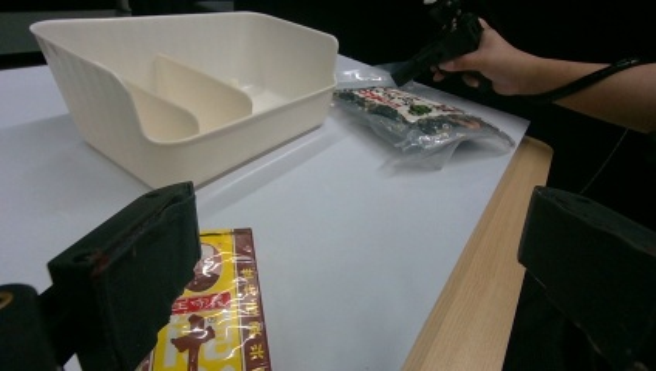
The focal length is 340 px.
depth from camera for the spot at pixel 169,93
Report lengths in cm. Return JSON. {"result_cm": 32.3}
Order the spot at pixel 82,87 and the spot at pixel 23,85 by distance to the camera: which is closest? Return JSON. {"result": "spot at pixel 82,87"}
How far into the scene is the spot at pixel 588,282, counting from the camera (cm)? Return JSON. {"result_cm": 6.9}
Could you figure out which of the spot at pixel 339,156 and the spot at pixel 540,228 is farther away? Return JSON. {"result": "spot at pixel 339,156"}
